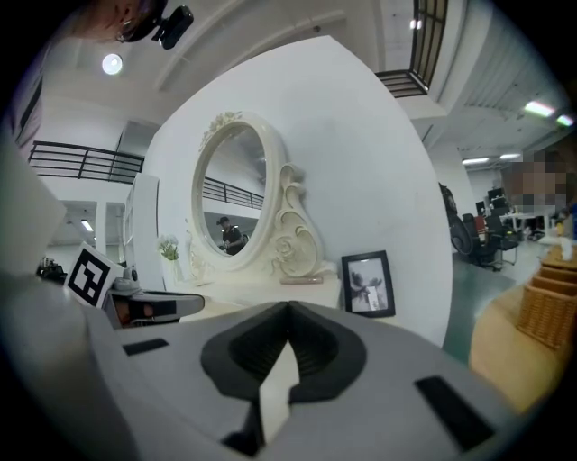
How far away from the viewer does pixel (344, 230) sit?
33.4 centimetres
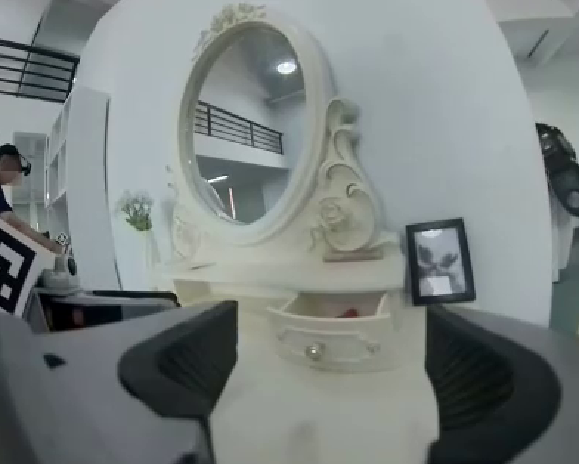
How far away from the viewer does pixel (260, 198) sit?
56.1 centimetres
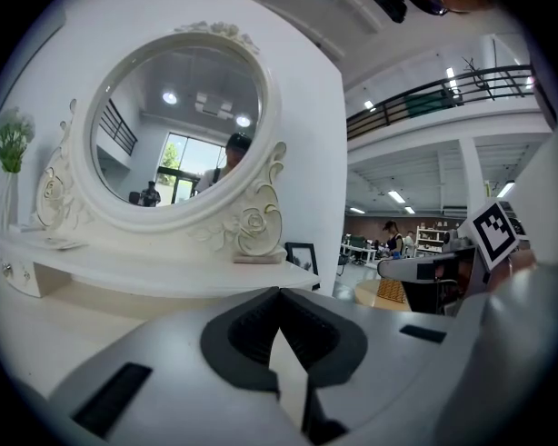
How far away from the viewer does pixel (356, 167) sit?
265.3 centimetres
